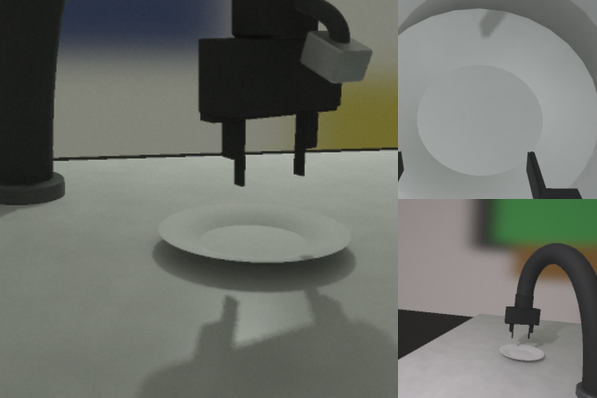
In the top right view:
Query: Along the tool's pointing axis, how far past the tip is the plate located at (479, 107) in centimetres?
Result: Approximately 5.8 cm
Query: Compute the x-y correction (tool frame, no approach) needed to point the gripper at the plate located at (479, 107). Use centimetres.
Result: Right by 0.6 cm / up by 0.2 cm
